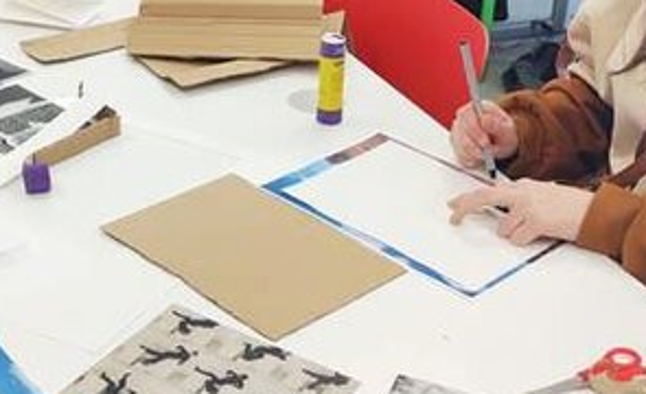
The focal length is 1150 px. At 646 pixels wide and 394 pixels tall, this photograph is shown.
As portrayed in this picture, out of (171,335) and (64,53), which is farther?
(64,53)

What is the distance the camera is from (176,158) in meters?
1.33

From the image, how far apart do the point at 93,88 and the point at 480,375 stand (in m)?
0.70

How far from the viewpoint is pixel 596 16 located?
149 centimetres

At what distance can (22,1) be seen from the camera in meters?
1.69

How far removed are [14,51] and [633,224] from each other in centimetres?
86

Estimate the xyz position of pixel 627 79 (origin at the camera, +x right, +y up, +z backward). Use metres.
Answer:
(0.36, 0.14, -1.41)

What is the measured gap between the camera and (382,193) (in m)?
1.28

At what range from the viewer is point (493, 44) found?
10.9 ft

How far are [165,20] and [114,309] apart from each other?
0.62 metres

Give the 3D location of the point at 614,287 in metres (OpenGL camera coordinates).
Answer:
(0.28, -0.09, -1.16)

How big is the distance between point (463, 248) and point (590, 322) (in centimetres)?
15

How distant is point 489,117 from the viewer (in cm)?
141

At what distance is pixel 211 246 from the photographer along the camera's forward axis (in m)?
1.16

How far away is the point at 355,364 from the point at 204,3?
71 centimetres

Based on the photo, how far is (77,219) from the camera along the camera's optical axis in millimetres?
1206

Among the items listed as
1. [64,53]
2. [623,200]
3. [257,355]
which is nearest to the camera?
[257,355]

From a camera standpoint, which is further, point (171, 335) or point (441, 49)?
point (441, 49)

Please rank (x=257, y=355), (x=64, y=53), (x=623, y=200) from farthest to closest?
(x=64, y=53), (x=623, y=200), (x=257, y=355)

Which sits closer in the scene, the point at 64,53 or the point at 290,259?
the point at 290,259

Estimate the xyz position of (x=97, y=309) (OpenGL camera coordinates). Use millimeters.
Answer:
(-210, -105, -1073)

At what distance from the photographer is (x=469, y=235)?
1.22 meters

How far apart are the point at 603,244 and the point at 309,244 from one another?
11.7 inches
